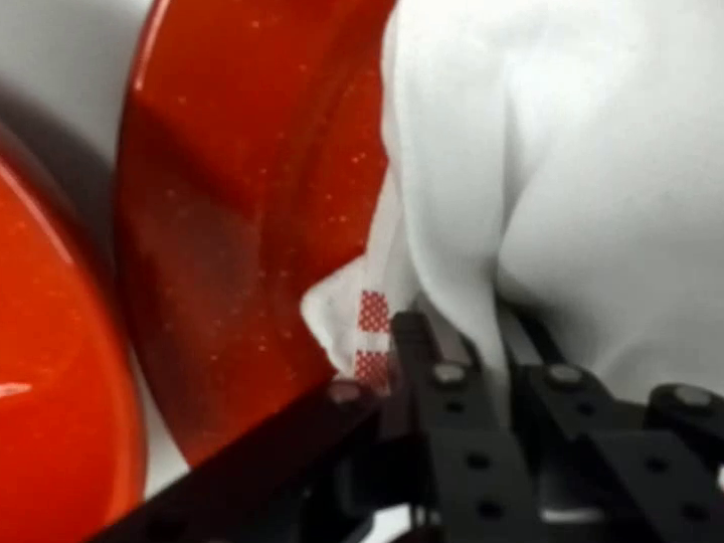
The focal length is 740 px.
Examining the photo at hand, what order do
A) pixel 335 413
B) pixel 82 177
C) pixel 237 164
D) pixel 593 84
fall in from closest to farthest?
1. pixel 335 413
2. pixel 593 84
3. pixel 237 164
4. pixel 82 177

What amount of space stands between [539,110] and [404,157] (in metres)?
0.028

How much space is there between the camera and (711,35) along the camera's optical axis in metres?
0.138

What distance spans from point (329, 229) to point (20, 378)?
0.339 ft

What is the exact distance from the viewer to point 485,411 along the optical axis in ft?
0.387

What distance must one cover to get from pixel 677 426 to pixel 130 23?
0.140 meters

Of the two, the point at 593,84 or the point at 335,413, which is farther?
the point at 593,84

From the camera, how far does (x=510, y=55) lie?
0.460ft

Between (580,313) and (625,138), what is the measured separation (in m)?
0.038

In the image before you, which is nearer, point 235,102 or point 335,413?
point 335,413

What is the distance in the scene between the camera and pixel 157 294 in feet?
0.559

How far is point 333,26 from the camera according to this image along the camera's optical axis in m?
0.155

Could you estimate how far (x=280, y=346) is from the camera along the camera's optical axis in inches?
7.38

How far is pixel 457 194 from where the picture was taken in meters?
0.145

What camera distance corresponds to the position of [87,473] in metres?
0.189

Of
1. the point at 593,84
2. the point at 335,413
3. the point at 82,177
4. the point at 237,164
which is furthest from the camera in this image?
the point at 82,177

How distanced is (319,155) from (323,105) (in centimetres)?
1.2

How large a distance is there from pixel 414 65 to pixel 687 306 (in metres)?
0.078

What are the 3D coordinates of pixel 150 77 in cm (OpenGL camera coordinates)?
(-4.4, 4.0, -15.1)

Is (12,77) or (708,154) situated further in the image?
(12,77)

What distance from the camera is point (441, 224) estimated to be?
0.146 metres

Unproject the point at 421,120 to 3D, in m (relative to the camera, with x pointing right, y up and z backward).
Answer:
(0.011, 0.029, -0.140)

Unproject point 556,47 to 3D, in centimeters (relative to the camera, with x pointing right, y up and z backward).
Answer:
(3.6, 4.2, -14.0)
